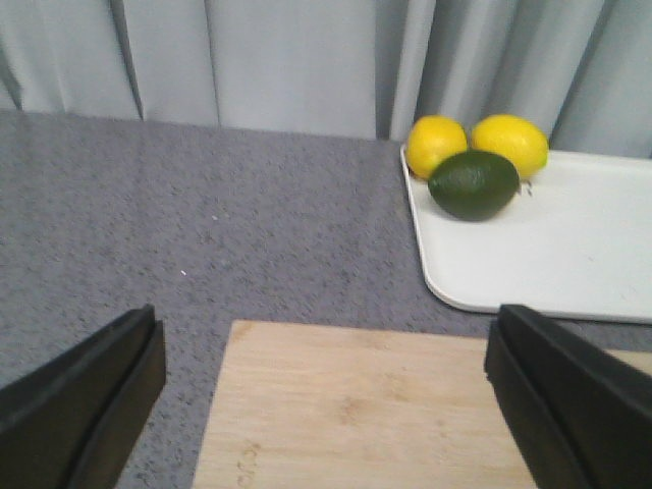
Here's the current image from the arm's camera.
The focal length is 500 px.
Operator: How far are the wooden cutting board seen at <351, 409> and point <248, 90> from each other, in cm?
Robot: 40.0 centimeters
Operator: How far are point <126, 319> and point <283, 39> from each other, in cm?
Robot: 50.2 centimeters
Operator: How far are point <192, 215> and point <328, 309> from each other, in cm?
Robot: 16.5 centimeters
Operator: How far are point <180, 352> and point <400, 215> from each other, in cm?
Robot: 24.7 centimeters
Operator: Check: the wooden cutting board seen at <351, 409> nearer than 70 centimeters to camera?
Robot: yep
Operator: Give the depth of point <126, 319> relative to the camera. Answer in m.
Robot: 0.093 meters
